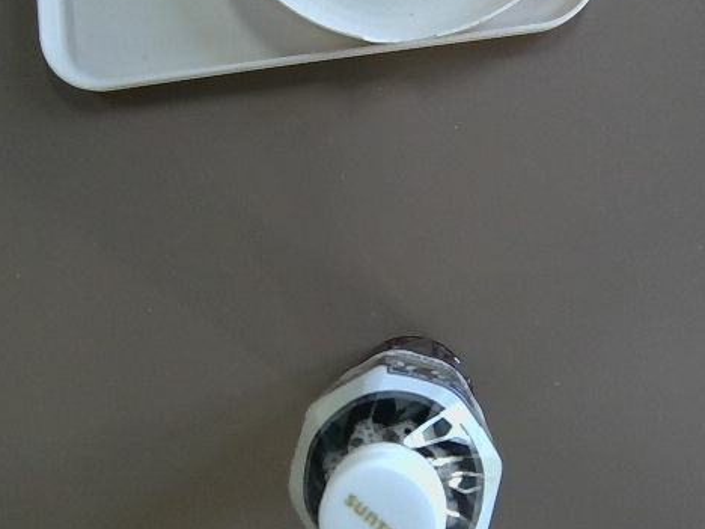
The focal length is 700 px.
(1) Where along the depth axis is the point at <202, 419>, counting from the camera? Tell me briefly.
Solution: In this image, the depth of the point at <202, 419> is roughly 38.2 cm.
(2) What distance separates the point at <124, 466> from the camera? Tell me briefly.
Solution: The point at <124, 466> lies at roughly 38.6 cm from the camera.
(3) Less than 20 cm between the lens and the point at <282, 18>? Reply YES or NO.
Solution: NO
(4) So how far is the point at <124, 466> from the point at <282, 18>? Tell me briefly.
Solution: The point at <282, 18> lies at a distance from the point at <124, 466> of about 26.3 cm.
